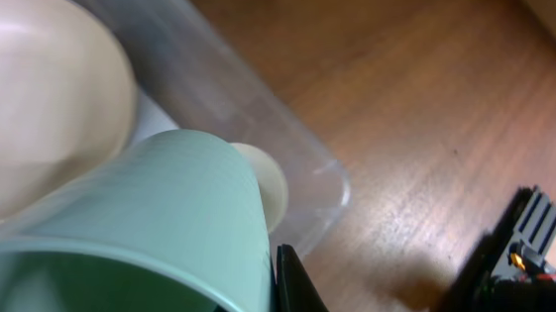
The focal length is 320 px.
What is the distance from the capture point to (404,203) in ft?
1.395

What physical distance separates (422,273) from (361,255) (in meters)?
0.089

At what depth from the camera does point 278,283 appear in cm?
7.5

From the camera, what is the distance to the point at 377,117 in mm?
449

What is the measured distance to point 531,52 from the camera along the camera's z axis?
1.978ft

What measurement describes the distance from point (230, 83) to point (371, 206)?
0.232 m

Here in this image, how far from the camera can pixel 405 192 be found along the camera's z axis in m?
0.430

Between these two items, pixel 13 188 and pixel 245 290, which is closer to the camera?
pixel 245 290

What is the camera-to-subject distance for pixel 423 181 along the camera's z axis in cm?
44.4

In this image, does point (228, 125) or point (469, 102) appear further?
point (469, 102)

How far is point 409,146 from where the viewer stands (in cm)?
45.3

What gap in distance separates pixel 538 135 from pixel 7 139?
73.4 cm

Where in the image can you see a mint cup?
[155,228]

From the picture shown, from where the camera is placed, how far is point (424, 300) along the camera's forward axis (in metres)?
0.397

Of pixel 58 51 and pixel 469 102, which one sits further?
pixel 469 102

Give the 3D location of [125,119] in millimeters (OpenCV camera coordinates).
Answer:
(-134, -32, 279)

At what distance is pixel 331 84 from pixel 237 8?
163mm

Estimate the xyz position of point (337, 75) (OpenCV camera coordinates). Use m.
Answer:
(0.083, -0.112, 0.446)
